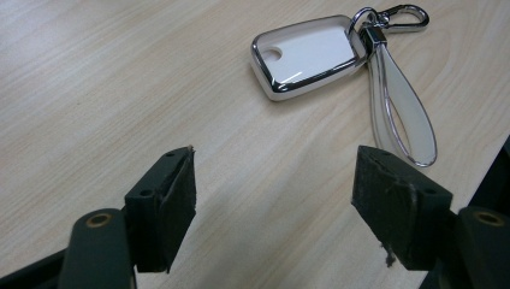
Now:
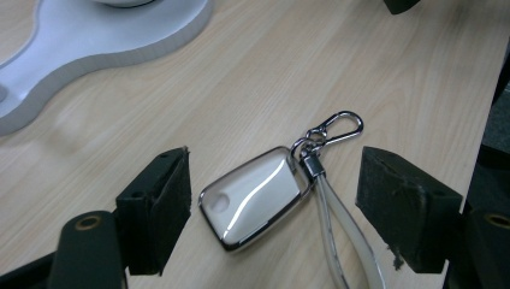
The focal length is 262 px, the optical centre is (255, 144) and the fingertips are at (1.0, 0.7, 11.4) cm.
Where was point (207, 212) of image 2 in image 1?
[262, 58]
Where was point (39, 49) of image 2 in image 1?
out of view
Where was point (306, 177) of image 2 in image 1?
[363, 49]
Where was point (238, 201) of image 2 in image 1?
[291, 56]
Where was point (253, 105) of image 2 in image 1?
out of view
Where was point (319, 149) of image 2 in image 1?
[381, 26]
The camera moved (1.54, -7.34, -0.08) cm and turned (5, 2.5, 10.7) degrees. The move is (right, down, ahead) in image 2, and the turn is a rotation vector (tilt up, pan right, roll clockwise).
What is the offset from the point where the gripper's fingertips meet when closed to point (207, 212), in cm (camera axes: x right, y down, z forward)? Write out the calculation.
In image 1: (262, 58)
Lens distortion: small
Without the rotation = (262, 58) rotated by (-5, -2.5, -10.7) degrees = (237, 84)
Parallax in y = 84 - 212 = -128 px
Pixels from centre = 84 - 144 = -60 px
Depth = (focal length * move down - pixels from centre * move ahead) / parallax = (262 * (-7.34) - (-60) * (-0.08)) / (-128) = (-1923.08 - 4.8) / (-128) = -1927.88 / (-128) = 15.1 cm
Right of the camera = (x - centre x) * depth / focal length = (207 - 255) * 15.1 / 262 = -2.8 cm
Down from the camera = (y - centre y) * depth / focal length = (212 - 144) * 15.1 / 262 = 3.9 cm
From the fingertips = (right, down, depth) - fingertips = (-2.8, 3.9, 15.1) - (1.0, 0.7, 11.4) = (-3.8, 3.2, 3.7) cm
Between the fingers? no
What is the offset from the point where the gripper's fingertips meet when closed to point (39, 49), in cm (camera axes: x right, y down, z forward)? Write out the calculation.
In image 1: out of view, so can't triangulate
Depth by eye ~ 22.2 cm
Right of the camera ~ -18.5 cm
Down from the camera ~ -8.1 cm
From the fingertips = (right, down, depth) - fingertips = (-18.5, -8.1, 22.2) - (1.0, 0.7, 11.4) = (-19.5, -8.8, 10.8) cm
Between the fingers? no
